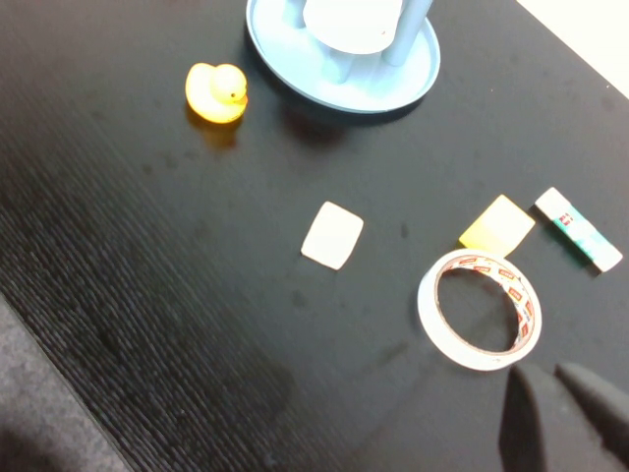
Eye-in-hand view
Width across the tape roll, please. (Unit: centimetres) Answer: 9.6 cm.
